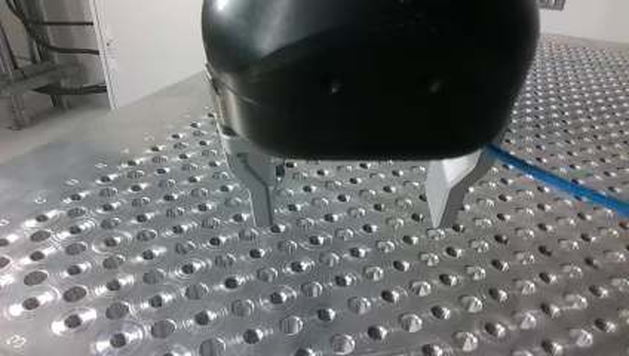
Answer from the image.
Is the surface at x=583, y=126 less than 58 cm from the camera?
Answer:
yes
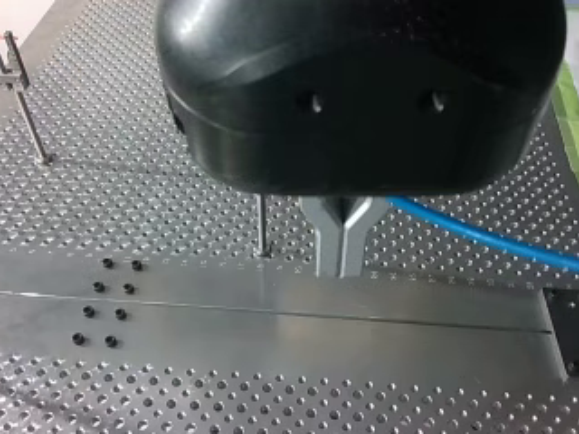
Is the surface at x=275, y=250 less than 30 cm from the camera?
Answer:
no
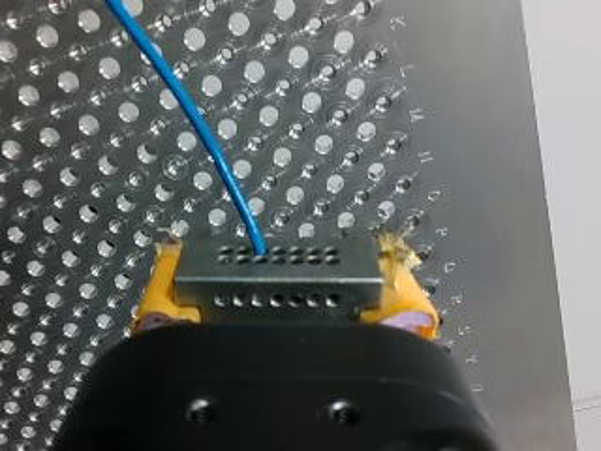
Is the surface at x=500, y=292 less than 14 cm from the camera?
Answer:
no
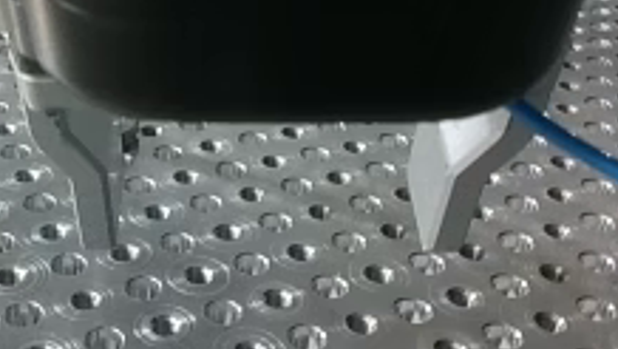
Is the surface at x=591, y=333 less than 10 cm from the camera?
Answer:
no
